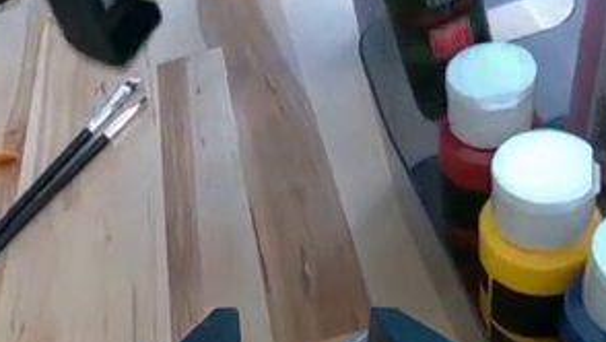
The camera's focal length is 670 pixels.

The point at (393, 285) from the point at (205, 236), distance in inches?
3.8 inches
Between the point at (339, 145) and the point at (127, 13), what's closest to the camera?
The point at (127, 13)
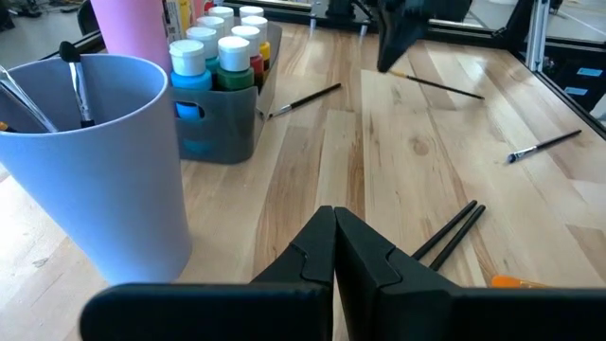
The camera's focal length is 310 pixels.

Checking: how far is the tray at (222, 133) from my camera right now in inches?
10.7 inches
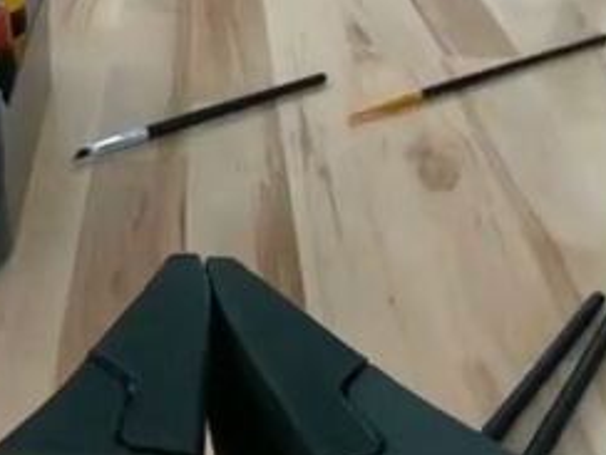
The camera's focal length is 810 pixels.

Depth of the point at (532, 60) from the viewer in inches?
17.8 inches
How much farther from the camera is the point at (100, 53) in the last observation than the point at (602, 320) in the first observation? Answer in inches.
10.8 inches
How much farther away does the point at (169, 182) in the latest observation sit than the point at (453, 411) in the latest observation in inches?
3.2 inches
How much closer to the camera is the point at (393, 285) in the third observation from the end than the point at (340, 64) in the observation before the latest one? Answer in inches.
8.9 inches
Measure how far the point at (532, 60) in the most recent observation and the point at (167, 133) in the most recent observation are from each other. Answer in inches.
7.9 inches
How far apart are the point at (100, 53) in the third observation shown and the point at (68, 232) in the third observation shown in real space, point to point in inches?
6.2 inches
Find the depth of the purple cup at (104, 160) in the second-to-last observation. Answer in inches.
4.9 inches
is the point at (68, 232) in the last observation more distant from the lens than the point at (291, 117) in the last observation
No
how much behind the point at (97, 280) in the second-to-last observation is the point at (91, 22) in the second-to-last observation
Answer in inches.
12.5 inches
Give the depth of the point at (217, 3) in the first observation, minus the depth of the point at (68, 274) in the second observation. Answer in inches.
10.6 inches
